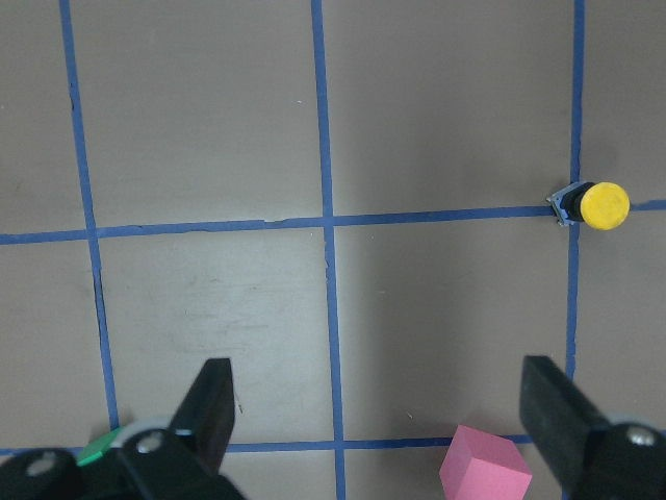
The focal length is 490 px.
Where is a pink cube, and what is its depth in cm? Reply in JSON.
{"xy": [484, 468], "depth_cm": 45.1}
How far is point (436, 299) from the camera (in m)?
0.49
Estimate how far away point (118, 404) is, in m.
0.52
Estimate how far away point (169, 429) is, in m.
0.11
